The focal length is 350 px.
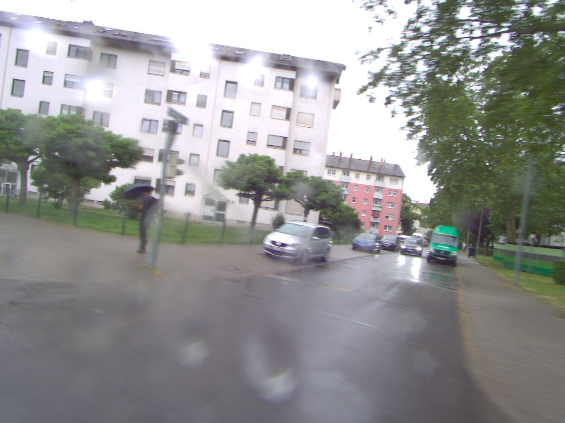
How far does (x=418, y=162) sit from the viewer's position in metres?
34.1

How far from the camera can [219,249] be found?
13520 mm

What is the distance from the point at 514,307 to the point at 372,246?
17117 millimetres

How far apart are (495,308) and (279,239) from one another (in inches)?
296

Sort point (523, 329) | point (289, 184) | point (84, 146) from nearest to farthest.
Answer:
1. point (523, 329)
2. point (84, 146)
3. point (289, 184)

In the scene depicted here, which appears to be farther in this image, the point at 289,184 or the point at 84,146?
the point at 289,184

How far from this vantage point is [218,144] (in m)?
33.3

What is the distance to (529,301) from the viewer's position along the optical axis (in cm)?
1115

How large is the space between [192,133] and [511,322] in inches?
1198

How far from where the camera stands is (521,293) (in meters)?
13.0

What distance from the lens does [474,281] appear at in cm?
1602

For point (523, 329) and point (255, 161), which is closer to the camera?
point (523, 329)

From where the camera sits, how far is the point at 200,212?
32993 mm

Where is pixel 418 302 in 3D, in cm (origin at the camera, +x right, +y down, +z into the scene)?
(351, 228, 899)

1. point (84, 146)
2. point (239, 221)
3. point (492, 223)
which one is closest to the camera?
point (84, 146)

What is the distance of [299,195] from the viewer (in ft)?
91.7

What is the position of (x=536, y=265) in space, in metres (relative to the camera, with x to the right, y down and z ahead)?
(19.46, 4.04, 26.75)

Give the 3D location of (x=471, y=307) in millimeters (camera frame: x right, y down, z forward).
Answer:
(5052, 2463, 9264)

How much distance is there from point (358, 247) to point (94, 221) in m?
18.4

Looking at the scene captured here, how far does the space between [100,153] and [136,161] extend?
2128 mm

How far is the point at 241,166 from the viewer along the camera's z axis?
68.9 feet

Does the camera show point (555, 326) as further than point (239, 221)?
No

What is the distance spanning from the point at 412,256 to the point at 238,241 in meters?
21.1
